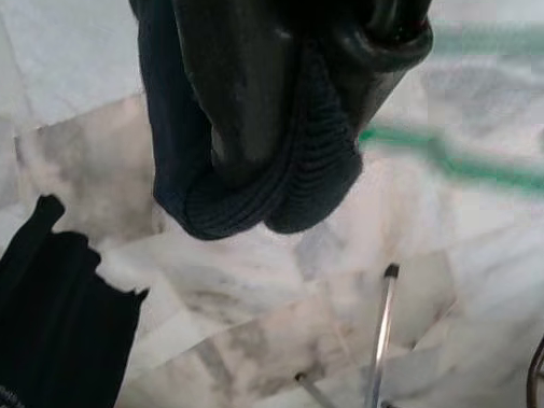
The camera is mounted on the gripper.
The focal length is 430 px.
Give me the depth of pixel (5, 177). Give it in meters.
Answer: From the viewpoint of this photo, pixel (5, 177) is 0.874 m away.
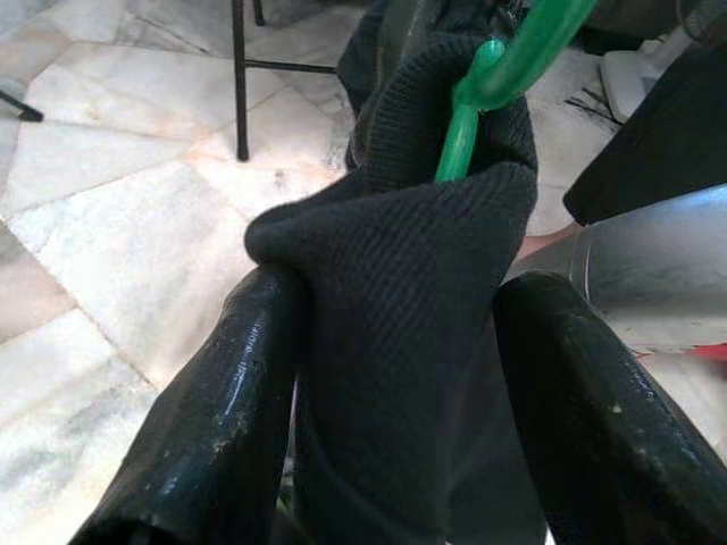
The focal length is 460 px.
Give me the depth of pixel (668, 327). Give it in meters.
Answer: From the viewpoint of this photo, pixel (668, 327) is 0.278 m away.
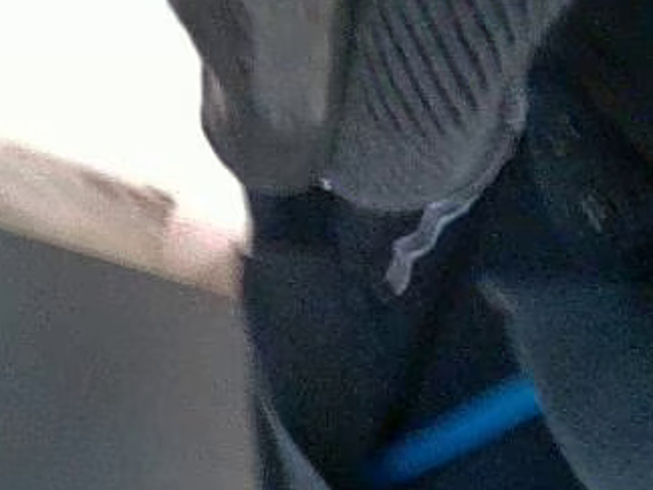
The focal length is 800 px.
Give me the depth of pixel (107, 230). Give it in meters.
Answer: From the viewpoint of this photo, pixel (107, 230) is 1.083 m away.
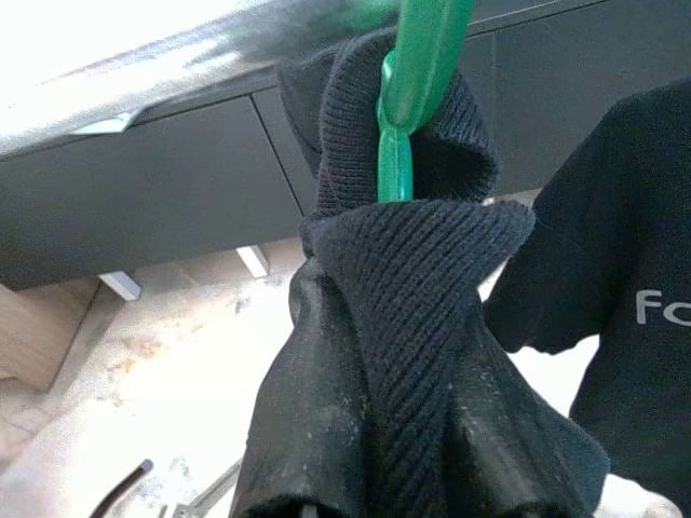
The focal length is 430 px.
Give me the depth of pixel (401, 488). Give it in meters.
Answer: From the viewpoint of this photo, pixel (401, 488) is 0.055 m away.
